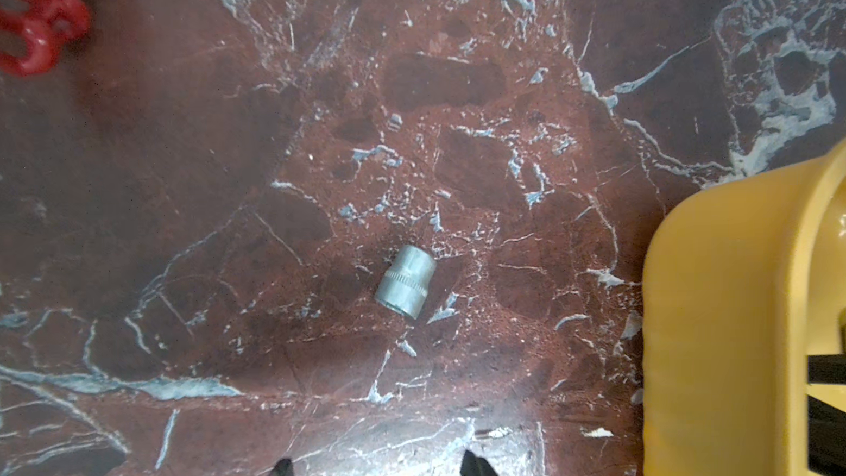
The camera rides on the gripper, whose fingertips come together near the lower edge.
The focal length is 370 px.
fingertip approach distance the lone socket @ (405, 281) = 5.6 centimeters
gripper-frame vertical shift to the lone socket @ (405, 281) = 2.2 centimeters up
